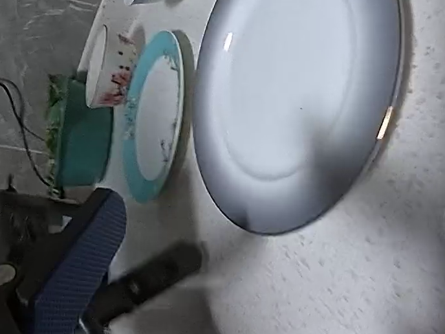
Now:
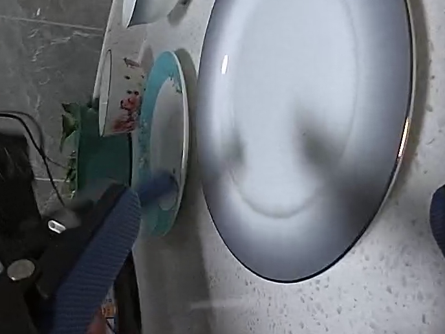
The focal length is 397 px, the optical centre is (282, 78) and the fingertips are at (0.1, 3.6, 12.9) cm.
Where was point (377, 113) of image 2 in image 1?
[367, 92]
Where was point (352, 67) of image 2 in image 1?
[348, 54]
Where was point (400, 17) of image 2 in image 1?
[393, 16]
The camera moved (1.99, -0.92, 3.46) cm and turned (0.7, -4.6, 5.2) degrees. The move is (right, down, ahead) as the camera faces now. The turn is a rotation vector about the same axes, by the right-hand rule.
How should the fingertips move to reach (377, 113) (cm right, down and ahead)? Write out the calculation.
Same point in image 1: (367, 92)
Lens distortion: small
Corrected for the turn = (367, 92) rotated by (-0.7, 4.6, -5.2) degrees = (402, 88)
Disparity in x = 402 − 377 = 25 px
Pixels from centre = 402 − 282 = 120 px
Depth = (focal length × move right − pixels from centre × move ahead) ÷ disparity = (397 × 1.99 − 120 × 3.46) ÷ 25 = (790.03 − 415.2) ÷ 25 = 374.83 ÷ 25 = 15.0 cm
Right of the camera = (x − centre x) × depth ÷ focal length = (377 − 282) × 15.0 ÷ 397 = 3.6 cm
Down from the camera = (y − centre y) × depth ÷ focal length = (113 − 78) × 15.0 ÷ 397 = 1.3 cm
From the fingertips = (right, down, depth) − fingertips = (3.6, 1.3, 15.0) − (0.1, 3.6, 12.9) = (3.5, -2.3, 2.1) cm
Between the fingers? no
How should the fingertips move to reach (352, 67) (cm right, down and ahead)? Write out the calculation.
Same point in image 1: (348, 54)
Lens distortion: small
Corrected for the turn = (348, 54) rotated by (-0.7, 4.6, -5.2) degrees = (379, 51)
Disparity in x = 379 − 352 = 27 px
Pixels from centre = 379 − 282 = 97 px
Depth = (focal length × move right − pixels from centre × move ahead) ÷ disparity = (397 × 1.99 − 97 × 3.46) ÷ 27 = (790.03 − 335.62) ÷ 27 = 454.41 ÷ 27 = 16.8 cm
Right of the camera = (x − centre x) × depth ÷ focal length = (352 − 282) × 16.8 ÷ 397 = 3.0 cm
Down from the camera = (y − centre y) × depth ÷ focal length = (67 − 78) × 16.8 ÷ 397 = -0.5 cm
From the fingertips = (right, down, depth) − fingertips = (3.0, -0.5, 16.8) − (0.1, 3.6, 12.9) = (2.9, -4.1, 3.9) cm
Between the fingers? no
